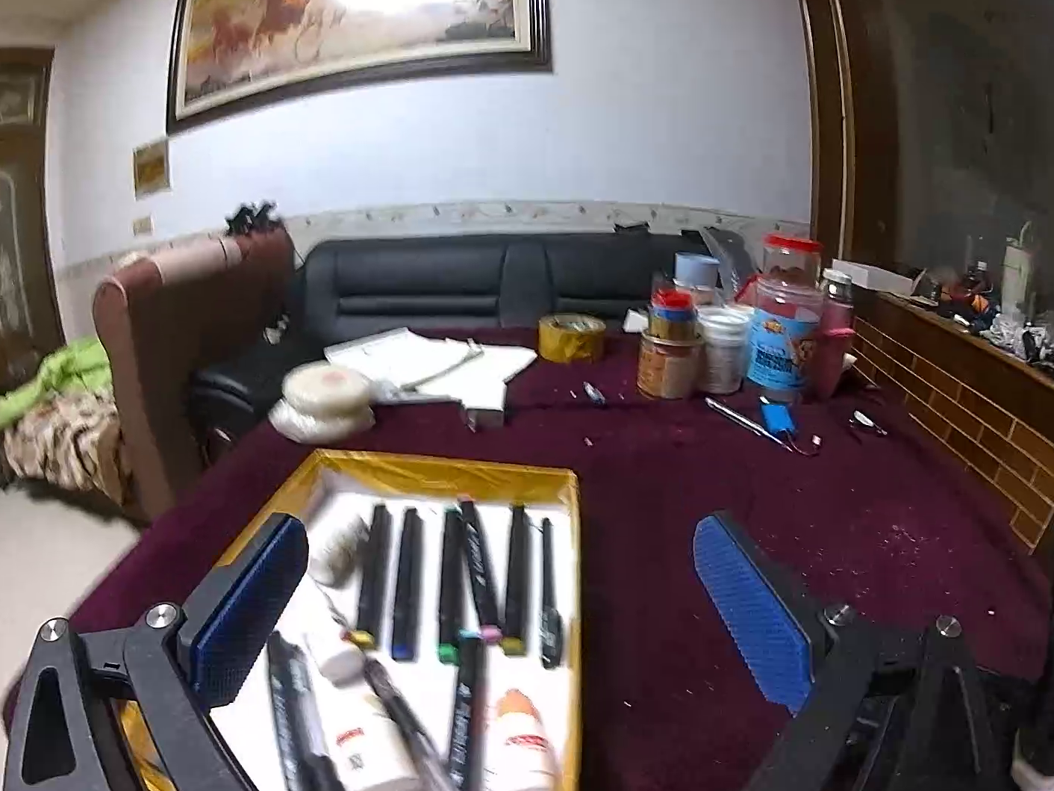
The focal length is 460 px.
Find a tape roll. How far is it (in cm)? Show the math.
Position in the image: (569, 338)
Edge pixels: (538, 337), (604, 337)
Size in pixels = 604 - 538 = 66 px
Actual size ≈ 10.5 cm
Depth = focal length * actual size / size in pixels = 460 * 10.5 / 66 = 73.2 cm
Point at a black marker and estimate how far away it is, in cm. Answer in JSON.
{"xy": [404, 638], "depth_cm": 24.6}
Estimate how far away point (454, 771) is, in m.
0.16
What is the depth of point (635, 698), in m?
0.21
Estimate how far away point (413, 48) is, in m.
1.53
